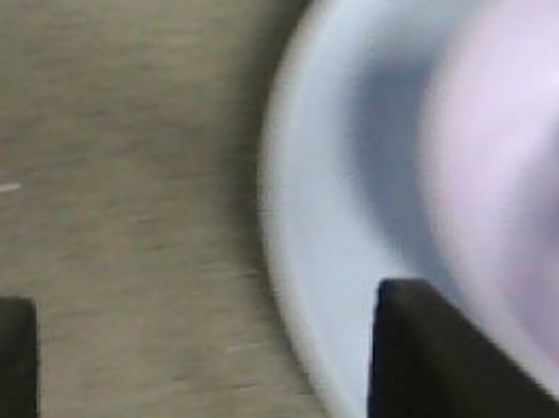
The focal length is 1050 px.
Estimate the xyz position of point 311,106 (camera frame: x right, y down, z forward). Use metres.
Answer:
(0.010, -0.031, 0.322)

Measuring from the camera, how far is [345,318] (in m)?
0.31

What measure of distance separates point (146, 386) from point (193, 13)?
12.4 cm

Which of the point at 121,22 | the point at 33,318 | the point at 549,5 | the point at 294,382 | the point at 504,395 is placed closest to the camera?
the point at 504,395

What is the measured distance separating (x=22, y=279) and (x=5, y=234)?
1.6cm

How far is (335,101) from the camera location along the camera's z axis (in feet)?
1.06

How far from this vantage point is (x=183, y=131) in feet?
1.14

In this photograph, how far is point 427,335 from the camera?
10.5 cm

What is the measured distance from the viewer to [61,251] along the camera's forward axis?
0.34m

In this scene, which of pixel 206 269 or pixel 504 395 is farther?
pixel 206 269

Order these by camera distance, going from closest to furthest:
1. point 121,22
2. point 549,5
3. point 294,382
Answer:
point 549,5, point 294,382, point 121,22

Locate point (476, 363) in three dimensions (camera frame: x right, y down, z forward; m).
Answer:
(0.018, 0.014, 0.100)

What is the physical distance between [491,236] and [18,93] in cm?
16.1

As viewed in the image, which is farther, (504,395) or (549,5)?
(549,5)

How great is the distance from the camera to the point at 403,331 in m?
0.11

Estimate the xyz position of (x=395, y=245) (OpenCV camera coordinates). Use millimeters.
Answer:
(34, 11, 320)

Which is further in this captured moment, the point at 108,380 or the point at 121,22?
the point at 121,22

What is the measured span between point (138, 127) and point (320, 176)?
6.8 cm

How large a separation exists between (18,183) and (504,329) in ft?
0.53

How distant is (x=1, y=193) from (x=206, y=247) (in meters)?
0.07

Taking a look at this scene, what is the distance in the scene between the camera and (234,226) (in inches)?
13.27

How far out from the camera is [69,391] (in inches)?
12.95

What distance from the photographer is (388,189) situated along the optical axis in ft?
1.07
